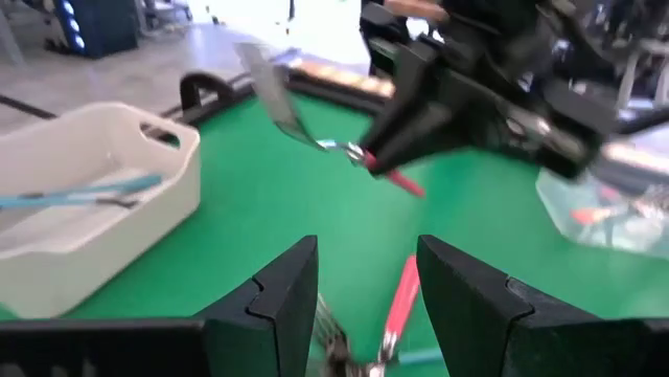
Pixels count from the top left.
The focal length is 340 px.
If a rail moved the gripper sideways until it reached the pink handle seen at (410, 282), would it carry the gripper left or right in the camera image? right
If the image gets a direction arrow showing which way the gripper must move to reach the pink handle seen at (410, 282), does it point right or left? right
